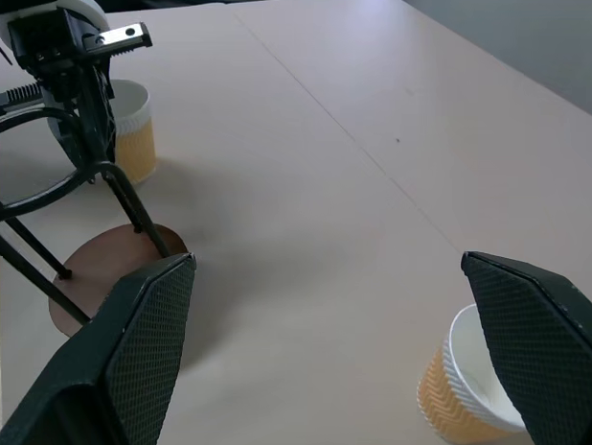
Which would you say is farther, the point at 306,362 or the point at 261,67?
the point at 261,67

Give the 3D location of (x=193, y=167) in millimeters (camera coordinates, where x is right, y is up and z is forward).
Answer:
(-113, 60, 414)

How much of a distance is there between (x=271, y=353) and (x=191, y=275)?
209mm

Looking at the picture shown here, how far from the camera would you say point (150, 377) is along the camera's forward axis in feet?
0.233

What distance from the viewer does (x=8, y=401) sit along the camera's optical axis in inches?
9.82

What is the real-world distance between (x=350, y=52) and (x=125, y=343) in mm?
671

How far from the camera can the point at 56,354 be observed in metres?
0.060

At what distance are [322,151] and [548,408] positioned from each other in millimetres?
405

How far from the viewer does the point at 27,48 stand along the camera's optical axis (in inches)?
8.24

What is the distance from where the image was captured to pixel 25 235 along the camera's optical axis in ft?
0.892

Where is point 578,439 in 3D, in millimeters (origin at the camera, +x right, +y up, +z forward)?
(48, -37, 65)

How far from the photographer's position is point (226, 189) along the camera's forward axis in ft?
1.301

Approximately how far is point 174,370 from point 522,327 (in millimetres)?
75

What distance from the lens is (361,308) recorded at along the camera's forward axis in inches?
12.74

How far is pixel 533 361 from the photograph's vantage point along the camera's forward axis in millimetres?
75

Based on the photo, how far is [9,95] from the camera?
238 millimetres

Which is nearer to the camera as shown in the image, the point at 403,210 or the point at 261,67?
the point at 403,210

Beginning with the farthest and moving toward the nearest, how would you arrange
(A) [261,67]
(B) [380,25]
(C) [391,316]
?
1. (B) [380,25]
2. (A) [261,67]
3. (C) [391,316]

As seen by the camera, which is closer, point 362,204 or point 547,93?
point 362,204

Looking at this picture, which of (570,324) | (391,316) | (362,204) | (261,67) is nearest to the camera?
(570,324)

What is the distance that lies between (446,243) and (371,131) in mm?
186

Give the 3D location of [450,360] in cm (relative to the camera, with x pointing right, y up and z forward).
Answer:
(8.9, -8.0, 21.8)

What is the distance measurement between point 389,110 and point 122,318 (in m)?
0.525
